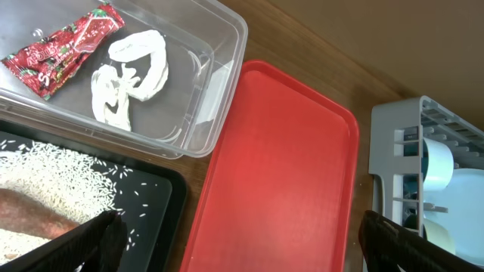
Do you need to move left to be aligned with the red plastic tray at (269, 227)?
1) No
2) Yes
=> 1)
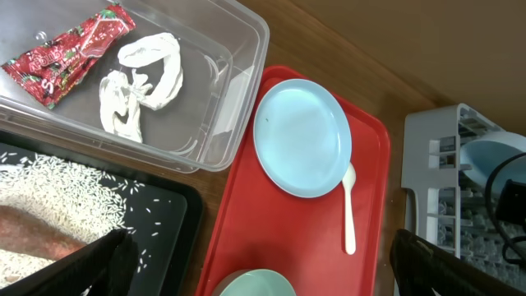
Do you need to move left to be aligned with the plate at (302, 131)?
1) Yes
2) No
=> 2)
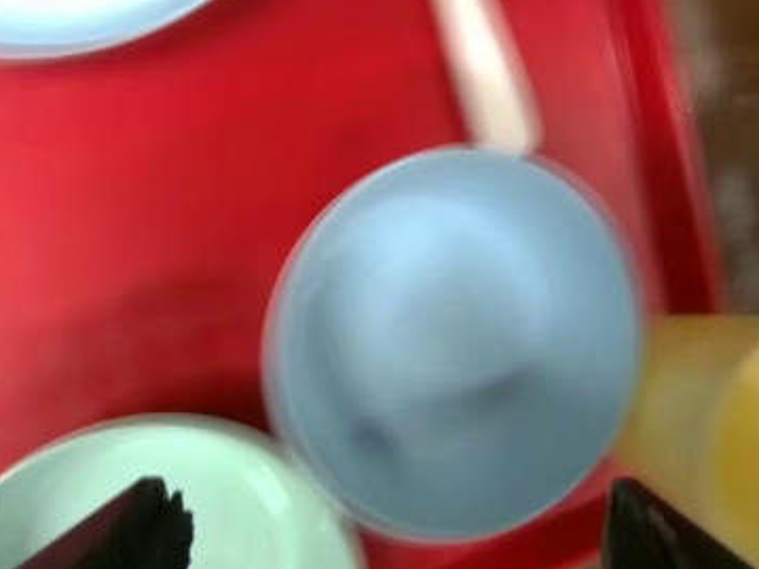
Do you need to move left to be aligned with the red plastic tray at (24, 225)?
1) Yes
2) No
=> 1)
